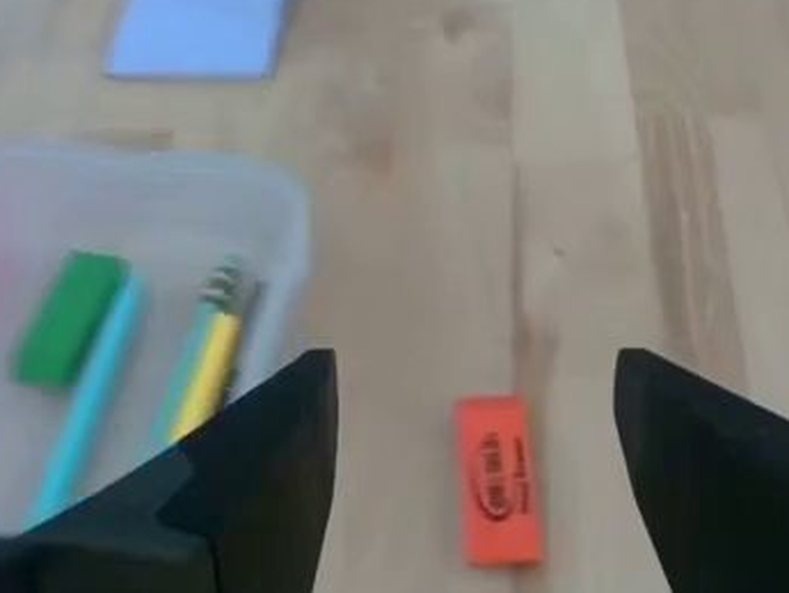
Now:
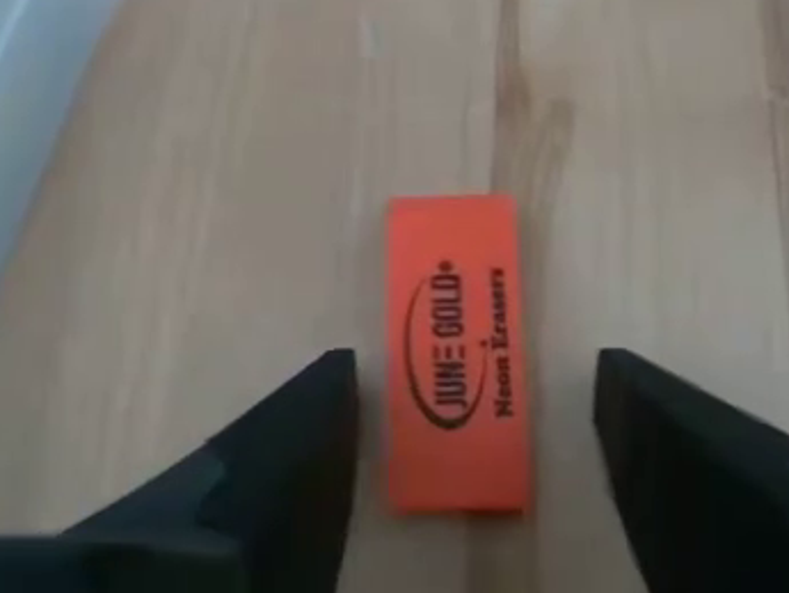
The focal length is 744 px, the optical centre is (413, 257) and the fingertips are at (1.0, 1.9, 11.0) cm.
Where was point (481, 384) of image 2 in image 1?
[513, 497]
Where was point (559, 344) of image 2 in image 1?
[554, 475]
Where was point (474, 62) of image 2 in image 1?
[497, 322]
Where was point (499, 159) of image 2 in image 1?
[516, 375]
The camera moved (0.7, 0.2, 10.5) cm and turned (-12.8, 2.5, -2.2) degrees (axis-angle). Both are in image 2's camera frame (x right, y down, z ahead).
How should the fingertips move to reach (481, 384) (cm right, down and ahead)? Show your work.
In image 1: (513, 497)
Lens distortion: too large to triangulate
Estimated depth ~ 10.3 cm
Right of the camera = (x - centre x) * depth / focal length = (481 - 413) * 10.3 / 744 = 0.9 cm
Down from the camera = (y - centre y) * depth / focal length = (384 - 257) * 10.3 / 744 = 1.8 cm
From the fingertips = (right, down, depth) - fingertips = (0.9, 1.8, 10.3) - (1.0, 1.9, 11.0) = (-0.1, -0.1, -0.7) cm
Between the fingers? yes
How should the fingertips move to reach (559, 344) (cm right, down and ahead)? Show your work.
In image 1: (554, 475)
Lens distortion: small
Without the rotation = (554, 475) rotated by (12.8, -2.5, 2.2) degrees = (511, 306)
Shift in x = 511 - 559 = -48 px
Pixels from centre = 511 - 413 = 98 px
Depth = (focal length * move right - pixels from centre * move ahead) / shift = (744 * 0.7 - 98 * 10.5) / (-48) = (520.8 - 1029) / (-48) = -508.2 / (-48) = 10.6 cm
Right of the camera = (x - centre x) * depth / focal length = (559 - 413) * 10.6 / 744 = 2.1 cm
Down from the camera = (y - centre y) * depth / focal length = (344 - 257) * 10.6 / 744 = 1.2 cm
From the fingertips = (right, down, depth) - fingertips = (2.1, 1.2, 10.6) - (1.0, 1.9, 11.0) = (1.1, -0.7, -0.4) cm
Between the fingers? yes
